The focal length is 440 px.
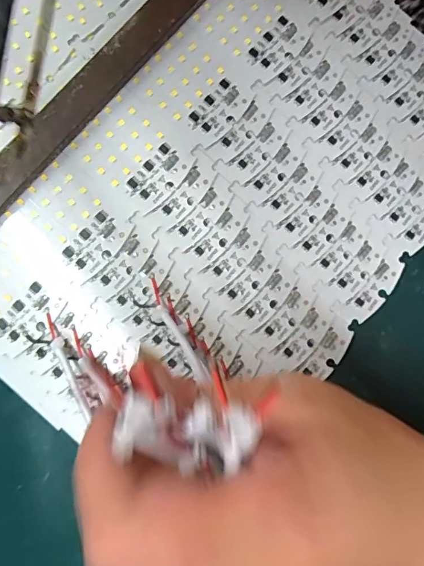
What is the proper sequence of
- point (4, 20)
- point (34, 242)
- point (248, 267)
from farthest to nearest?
point (248, 267) > point (34, 242) > point (4, 20)

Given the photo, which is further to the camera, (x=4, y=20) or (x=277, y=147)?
(x=277, y=147)

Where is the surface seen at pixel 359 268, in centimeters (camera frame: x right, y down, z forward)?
(8.5, -1.0, 26.4)

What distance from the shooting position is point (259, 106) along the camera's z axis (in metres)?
0.244

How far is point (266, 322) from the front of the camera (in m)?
0.255

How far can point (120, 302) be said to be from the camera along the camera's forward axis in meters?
0.238

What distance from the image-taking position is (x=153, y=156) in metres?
0.235

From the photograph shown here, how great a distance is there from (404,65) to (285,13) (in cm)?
7.8

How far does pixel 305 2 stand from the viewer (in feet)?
0.805

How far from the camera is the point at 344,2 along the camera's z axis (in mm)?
248

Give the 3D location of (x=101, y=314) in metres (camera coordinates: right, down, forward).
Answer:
(-0.059, 0.016, 0.236)

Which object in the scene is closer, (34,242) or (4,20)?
(4,20)

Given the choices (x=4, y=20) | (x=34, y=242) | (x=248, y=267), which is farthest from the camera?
(x=248, y=267)

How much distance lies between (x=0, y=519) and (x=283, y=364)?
177 millimetres

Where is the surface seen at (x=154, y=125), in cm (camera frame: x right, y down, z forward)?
(-3.2, -8.7, 23.5)

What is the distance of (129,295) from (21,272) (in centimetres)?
5.7

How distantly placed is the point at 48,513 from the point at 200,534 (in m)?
0.180

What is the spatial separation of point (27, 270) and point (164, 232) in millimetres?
75

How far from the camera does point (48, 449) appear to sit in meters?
0.252

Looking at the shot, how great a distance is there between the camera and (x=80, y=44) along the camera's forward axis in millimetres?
231

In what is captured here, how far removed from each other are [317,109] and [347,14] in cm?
5.8

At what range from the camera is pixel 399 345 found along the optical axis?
26.6 centimetres

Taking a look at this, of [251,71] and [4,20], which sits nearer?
[4,20]
